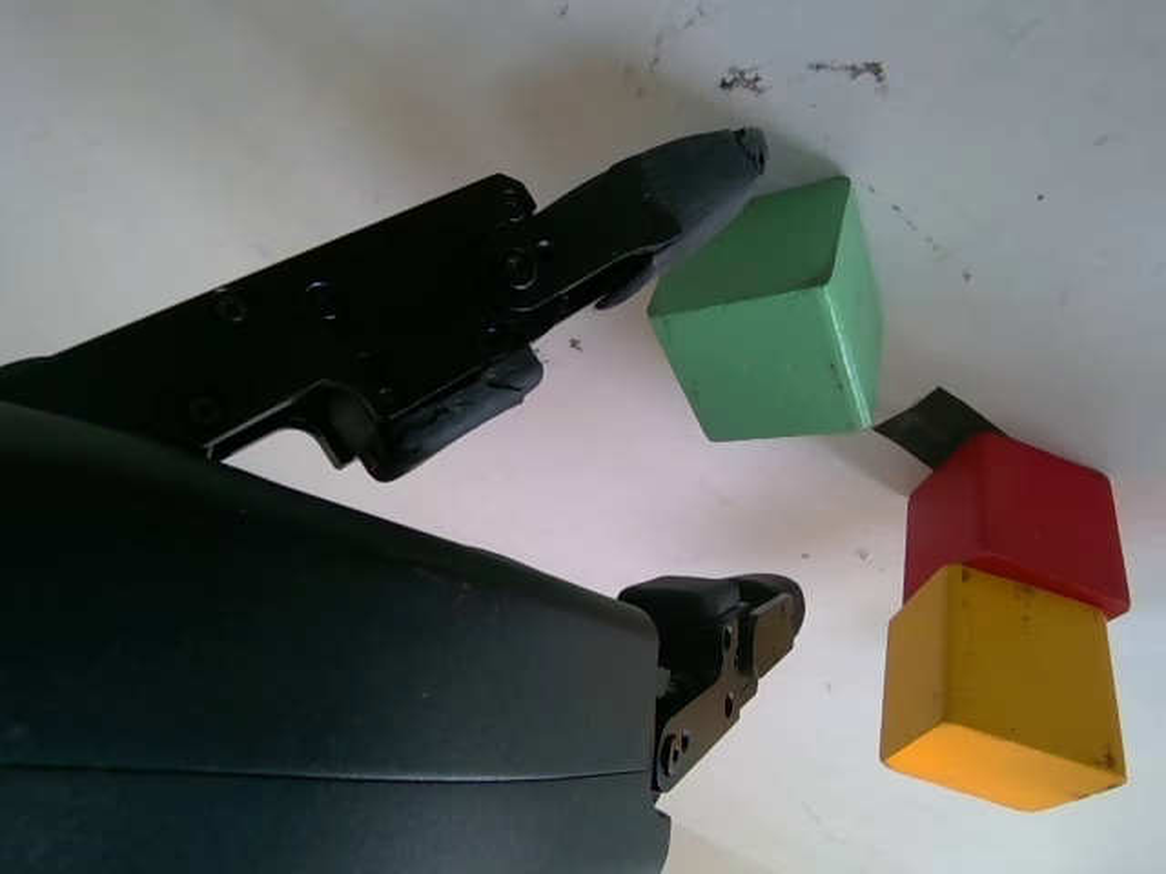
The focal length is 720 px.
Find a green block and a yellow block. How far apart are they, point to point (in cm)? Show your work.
Green block: pixel (767, 323), depth ~ 17.0 cm
Yellow block: pixel (997, 692), depth ~ 18.7 cm
Gap in the image plane ~ 11.5 cm
Depth gap = 18.7 - 17.0 = 1.7 cm
Straight-line distance = sqrt(gap in the image plane**2 + depth gap**2) = sqrt(11.5**2 + 1.7**2) = 11.6 cm
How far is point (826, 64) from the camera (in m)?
0.169
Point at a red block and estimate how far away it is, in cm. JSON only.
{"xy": [1013, 510], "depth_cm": 21.4}
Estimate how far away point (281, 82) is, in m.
0.220
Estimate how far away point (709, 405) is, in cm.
19.4
